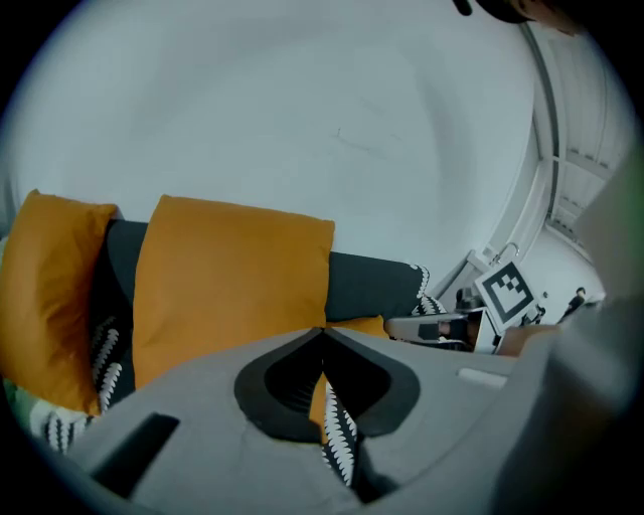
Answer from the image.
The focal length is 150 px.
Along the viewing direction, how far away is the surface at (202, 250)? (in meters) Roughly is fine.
0.21 m.

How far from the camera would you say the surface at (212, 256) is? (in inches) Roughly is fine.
8 in.

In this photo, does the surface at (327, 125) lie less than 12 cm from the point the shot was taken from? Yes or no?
No.

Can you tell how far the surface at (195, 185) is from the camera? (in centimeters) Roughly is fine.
25 cm.

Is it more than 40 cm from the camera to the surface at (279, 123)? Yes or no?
No.

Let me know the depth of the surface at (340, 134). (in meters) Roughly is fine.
0.28 m.

